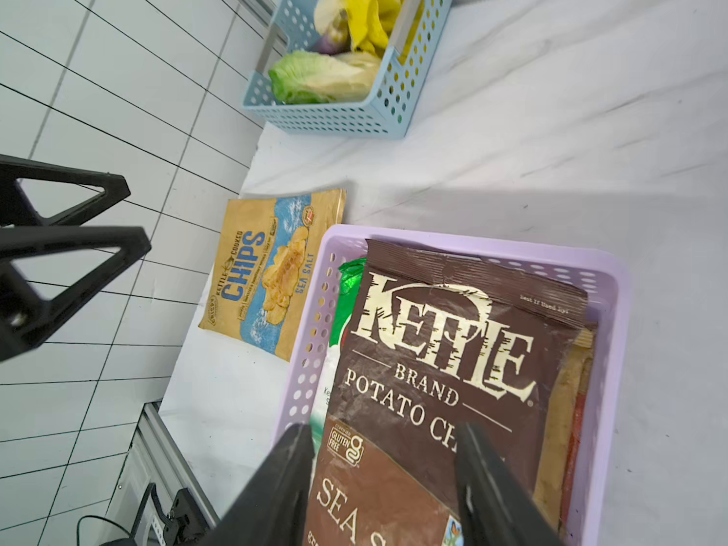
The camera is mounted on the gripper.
[request] Move the jaws to point at the blue lattice basket near (380, 116): how far each way?
[reply] Left by 0.2 in, then up by 2.1 in
[request] does the gripper need to shift right to line up with the tan CHIPS bag near (273, 230)
(Y/N)
[reply] N
[request] Forward distance along the gripper's pointing direction, fingertips to the tan CHIPS bag near (273, 230)?
[reply] 15.6 in
